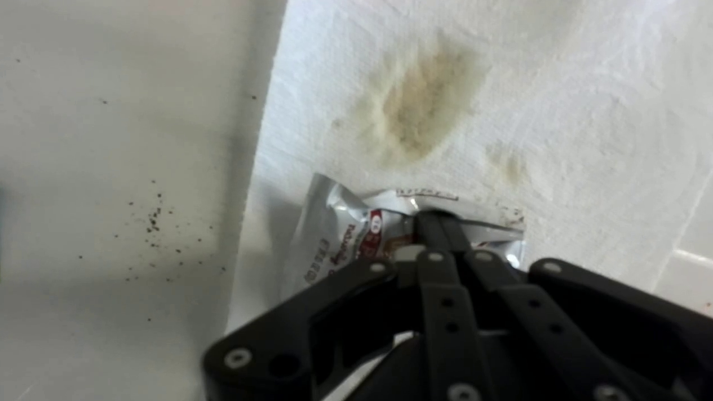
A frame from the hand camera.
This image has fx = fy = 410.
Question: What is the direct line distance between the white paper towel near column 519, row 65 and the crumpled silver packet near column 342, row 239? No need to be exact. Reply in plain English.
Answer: I'd say 4 inches.

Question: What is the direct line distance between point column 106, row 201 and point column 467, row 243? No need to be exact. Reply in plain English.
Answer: I'd say 5 inches.

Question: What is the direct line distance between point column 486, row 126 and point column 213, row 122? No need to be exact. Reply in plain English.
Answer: I'd say 4 inches.

